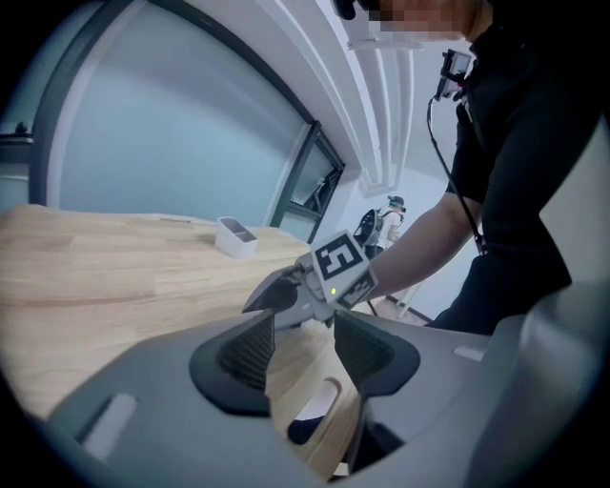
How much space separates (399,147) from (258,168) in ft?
5.133

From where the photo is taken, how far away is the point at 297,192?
176.0cm

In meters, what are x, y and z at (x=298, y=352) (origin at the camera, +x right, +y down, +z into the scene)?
(-0.009, 0.187, 0.210)

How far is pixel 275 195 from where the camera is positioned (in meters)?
1.356

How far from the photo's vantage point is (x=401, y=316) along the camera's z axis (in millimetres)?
2045

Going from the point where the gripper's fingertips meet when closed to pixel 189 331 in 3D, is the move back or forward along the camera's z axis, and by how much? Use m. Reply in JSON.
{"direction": "back", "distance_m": 0.059}

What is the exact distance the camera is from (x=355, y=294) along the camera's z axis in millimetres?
160

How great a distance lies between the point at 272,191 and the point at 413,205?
2.502 metres

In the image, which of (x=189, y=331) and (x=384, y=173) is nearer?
(x=189, y=331)

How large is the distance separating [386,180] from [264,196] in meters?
2.219

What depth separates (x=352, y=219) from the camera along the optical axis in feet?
7.851

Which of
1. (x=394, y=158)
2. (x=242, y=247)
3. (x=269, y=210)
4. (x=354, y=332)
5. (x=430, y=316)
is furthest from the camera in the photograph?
(x=430, y=316)

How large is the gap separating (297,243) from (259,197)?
0.666 meters

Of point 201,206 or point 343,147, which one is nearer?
point 201,206

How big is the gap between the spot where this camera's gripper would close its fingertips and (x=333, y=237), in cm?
10.8

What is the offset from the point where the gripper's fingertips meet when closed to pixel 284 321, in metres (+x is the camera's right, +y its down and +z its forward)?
(-0.034, 0.051, 0.064)

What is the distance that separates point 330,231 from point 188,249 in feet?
6.107

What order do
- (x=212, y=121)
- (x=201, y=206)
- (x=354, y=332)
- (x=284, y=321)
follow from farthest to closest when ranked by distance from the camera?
(x=201, y=206) → (x=212, y=121) → (x=284, y=321) → (x=354, y=332)

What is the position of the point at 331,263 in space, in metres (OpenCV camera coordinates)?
(0.033, 0.026, 0.172)

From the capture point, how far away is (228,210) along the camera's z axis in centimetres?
104.6

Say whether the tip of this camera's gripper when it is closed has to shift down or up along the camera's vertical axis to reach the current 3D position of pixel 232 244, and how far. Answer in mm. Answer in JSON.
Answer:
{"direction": "up", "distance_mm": 47}

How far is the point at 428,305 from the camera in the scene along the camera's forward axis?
6.908 ft

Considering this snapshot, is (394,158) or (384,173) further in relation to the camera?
(384,173)

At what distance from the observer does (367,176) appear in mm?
2199

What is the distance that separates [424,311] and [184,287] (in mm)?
3415

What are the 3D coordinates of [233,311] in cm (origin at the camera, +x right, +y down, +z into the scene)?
(-13.2, 12.8, 23.7)

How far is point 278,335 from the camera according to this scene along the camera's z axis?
22.7 centimetres
